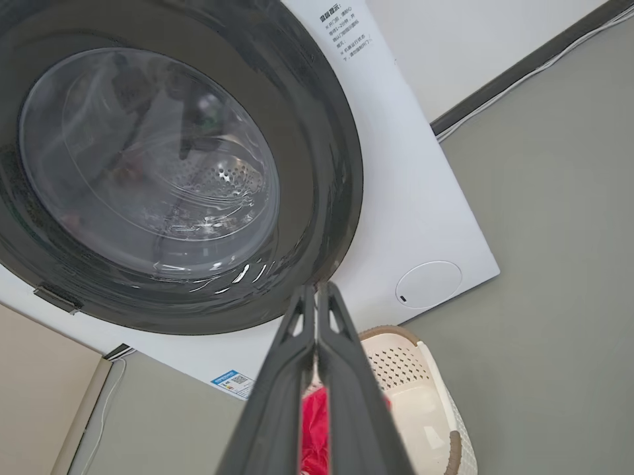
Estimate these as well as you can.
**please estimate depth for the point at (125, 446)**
100.6 cm

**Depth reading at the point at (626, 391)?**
37.8 cm

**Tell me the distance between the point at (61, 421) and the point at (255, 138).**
158.7 cm

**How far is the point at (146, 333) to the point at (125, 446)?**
72.5 cm

